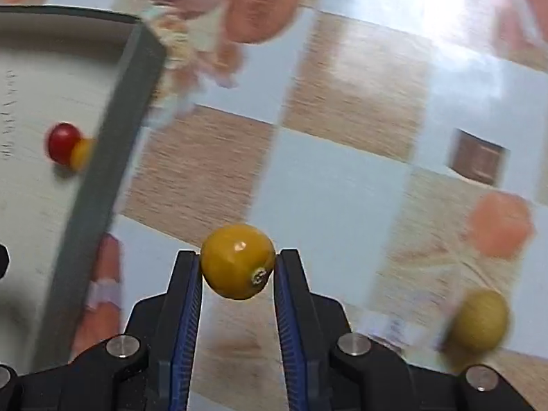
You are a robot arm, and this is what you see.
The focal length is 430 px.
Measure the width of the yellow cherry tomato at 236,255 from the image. 0.8 in or so.
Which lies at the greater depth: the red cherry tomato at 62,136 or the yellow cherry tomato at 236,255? The red cherry tomato, it's more distant.
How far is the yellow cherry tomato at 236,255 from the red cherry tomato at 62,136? About 5.3 in, straight-line.
